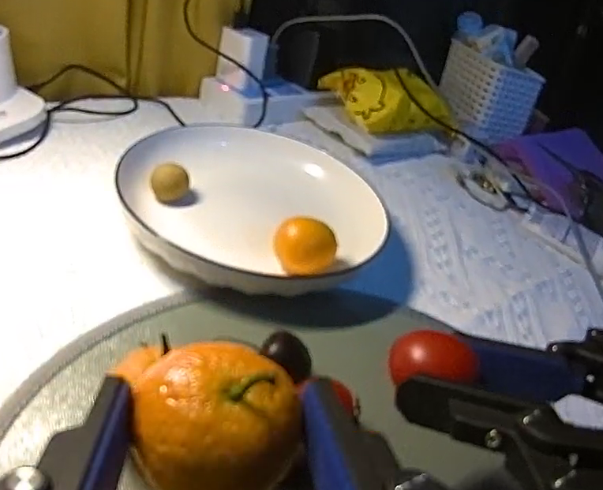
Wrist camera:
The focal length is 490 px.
[request] Estimate depth: point 443,89.
[reply] roughly 23 inches
[request] Okay, how far behind point 431,343 does point 377,200 sit?
[reply] roughly 7 inches
[request] depth check: point 96,314 vs point 316,23, which is farther
[reply] point 316,23
